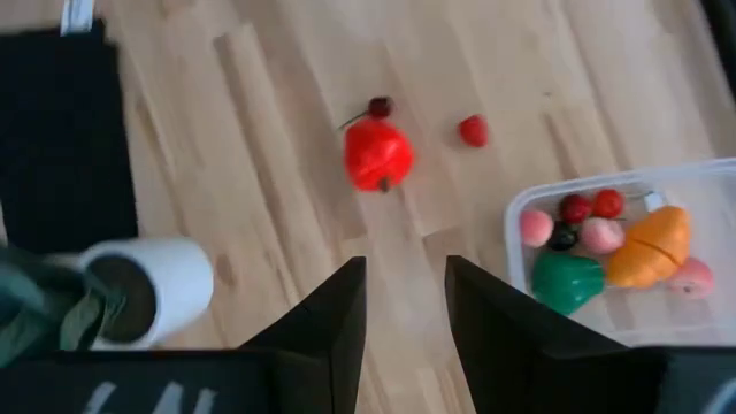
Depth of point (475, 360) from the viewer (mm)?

82 mm

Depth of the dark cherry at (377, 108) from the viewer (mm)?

330 mm

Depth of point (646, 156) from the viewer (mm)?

311 mm

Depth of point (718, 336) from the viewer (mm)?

310 mm

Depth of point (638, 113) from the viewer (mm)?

313 mm

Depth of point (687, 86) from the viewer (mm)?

306 mm

